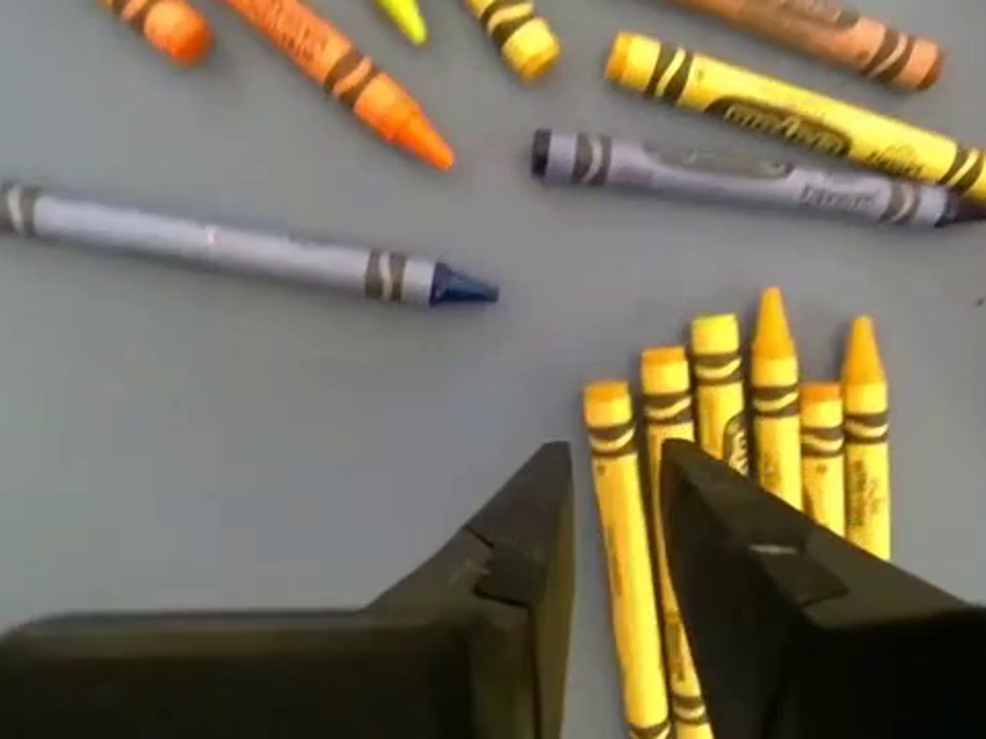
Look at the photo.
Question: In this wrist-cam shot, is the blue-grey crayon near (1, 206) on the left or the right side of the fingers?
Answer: left

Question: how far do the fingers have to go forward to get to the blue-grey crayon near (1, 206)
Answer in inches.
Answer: 0.6 in

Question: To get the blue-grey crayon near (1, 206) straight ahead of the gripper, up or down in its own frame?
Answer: up

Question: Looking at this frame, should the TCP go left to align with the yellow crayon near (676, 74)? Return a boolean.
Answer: false

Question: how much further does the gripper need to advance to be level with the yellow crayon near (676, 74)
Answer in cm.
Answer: 3.5 cm

